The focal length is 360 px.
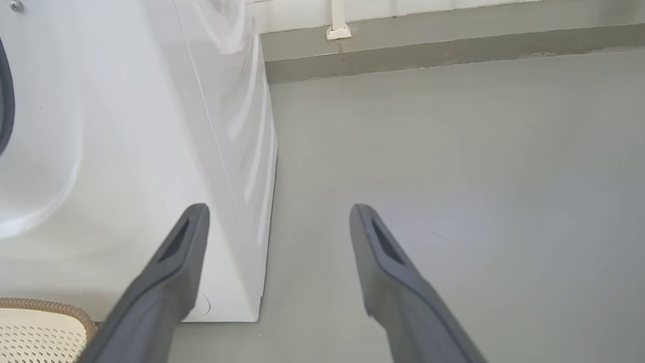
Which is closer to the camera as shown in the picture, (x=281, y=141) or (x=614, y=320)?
(x=614, y=320)

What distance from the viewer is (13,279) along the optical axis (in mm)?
373

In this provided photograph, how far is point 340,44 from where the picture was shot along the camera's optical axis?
912 mm

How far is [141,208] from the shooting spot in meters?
0.30

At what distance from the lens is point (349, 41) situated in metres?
0.93

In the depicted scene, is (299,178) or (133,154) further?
(299,178)

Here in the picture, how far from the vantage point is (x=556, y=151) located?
2.213 feet

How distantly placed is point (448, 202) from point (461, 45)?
0.50 metres

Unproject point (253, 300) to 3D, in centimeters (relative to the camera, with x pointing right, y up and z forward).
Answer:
(-8.2, -14.0, 42.0)

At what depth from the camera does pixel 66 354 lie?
40.4 cm

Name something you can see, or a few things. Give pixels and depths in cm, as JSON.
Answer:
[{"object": "washing machine", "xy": [131, 79], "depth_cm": 21.2}]

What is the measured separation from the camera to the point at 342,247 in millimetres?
552

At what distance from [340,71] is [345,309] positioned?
632mm

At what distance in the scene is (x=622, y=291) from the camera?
0.48 meters

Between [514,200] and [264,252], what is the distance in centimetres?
39.6

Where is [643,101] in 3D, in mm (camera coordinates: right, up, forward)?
(633, 160, 765)

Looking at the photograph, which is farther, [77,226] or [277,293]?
[277,293]

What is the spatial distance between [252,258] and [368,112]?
49.4 cm
